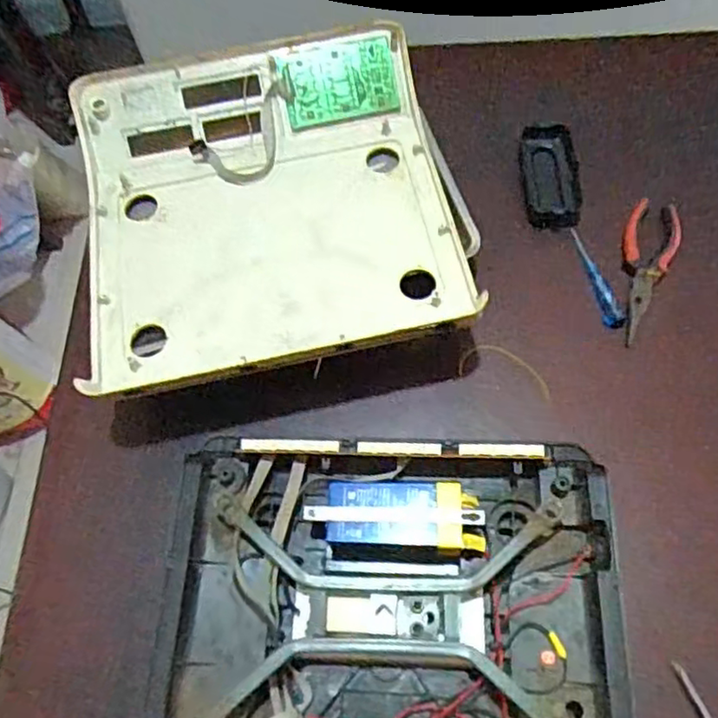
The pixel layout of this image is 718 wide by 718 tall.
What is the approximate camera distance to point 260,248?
613 mm

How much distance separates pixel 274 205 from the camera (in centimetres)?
64.3

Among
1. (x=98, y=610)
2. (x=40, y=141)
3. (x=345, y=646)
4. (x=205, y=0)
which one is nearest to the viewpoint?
(x=345, y=646)

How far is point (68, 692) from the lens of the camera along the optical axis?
520mm

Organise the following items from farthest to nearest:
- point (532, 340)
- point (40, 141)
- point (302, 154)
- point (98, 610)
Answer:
point (40, 141) > point (302, 154) > point (532, 340) > point (98, 610)

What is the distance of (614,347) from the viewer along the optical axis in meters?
0.598

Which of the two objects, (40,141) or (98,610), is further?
(40,141)

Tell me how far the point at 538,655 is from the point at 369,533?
0.471ft

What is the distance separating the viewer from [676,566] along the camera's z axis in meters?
0.512

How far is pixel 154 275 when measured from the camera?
611 mm

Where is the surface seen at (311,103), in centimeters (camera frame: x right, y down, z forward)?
(-4.8, -26.1, 67.3)

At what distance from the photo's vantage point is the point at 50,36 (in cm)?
173.8

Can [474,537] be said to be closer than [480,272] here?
Yes

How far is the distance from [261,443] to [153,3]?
1.057 m

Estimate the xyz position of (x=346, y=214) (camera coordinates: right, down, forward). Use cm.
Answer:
(-1.2, -13.8, 62.9)

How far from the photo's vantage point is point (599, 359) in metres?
0.594

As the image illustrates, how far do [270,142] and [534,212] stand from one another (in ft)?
0.907

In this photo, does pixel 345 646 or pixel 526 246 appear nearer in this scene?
pixel 345 646

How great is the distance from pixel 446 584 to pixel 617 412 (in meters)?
0.224

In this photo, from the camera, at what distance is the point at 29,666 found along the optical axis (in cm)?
51.1

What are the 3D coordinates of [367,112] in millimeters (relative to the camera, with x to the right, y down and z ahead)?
(8, -253, 676)

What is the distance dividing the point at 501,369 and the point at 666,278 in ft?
0.588

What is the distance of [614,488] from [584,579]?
0.094 m
